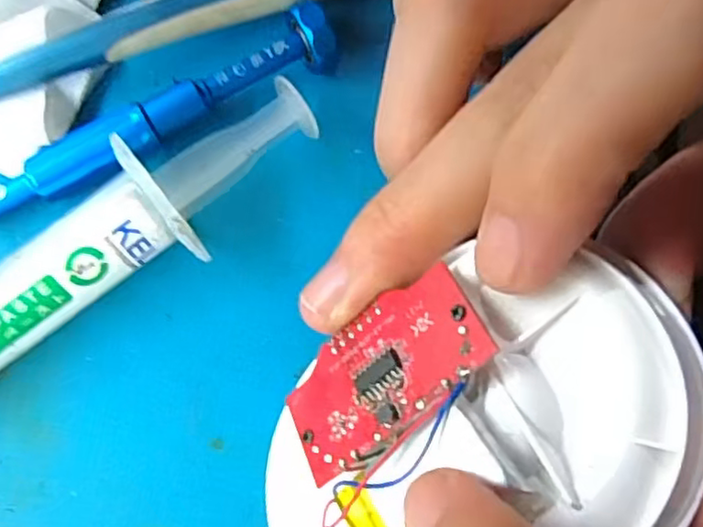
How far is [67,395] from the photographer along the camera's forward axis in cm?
13.9

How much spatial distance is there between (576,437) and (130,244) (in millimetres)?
91

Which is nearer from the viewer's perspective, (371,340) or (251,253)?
(371,340)

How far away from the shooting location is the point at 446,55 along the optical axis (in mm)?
115

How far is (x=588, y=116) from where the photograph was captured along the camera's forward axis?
86 mm

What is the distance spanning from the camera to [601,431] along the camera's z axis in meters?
0.10

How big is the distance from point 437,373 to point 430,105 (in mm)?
50

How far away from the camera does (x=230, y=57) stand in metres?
0.16

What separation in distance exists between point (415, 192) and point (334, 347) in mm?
33

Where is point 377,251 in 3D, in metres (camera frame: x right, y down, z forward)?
(0.004, -0.002, 0.116)

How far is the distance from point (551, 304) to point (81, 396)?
10.2 cm

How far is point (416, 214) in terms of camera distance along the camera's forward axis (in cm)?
11.5

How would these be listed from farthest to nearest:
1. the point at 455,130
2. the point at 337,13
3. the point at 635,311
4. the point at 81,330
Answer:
the point at 337,13, the point at 81,330, the point at 455,130, the point at 635,311

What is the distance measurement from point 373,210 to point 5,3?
10.1 centimetres

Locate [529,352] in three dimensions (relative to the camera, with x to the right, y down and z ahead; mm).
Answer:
(29, 15, 107)

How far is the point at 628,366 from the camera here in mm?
95

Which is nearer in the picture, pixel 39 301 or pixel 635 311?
pixel 635 311

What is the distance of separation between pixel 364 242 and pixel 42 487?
90 mm

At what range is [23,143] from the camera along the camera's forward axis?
14.6 centimetres

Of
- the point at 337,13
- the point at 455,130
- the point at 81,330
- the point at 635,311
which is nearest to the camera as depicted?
the point at 635,311

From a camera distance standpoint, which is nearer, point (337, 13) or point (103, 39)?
point (103, 39)

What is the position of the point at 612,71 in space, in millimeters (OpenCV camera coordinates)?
(33, -24, 84)

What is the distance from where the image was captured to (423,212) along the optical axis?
4.51 inches
